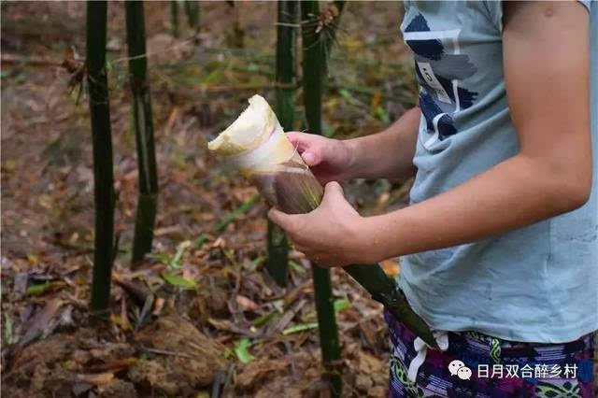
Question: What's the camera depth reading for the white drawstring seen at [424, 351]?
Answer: It's roughly 1.52 m from the lens.

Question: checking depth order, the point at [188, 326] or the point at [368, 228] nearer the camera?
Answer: Looks like the point at [368, 228].

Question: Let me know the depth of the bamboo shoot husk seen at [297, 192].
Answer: Looks like 1.43 m.

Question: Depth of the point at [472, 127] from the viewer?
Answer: It's about 1.39 m away.

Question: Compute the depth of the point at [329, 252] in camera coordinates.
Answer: Close to 1.37 m.

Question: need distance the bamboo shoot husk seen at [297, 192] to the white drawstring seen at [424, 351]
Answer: Just about 0.26 m.

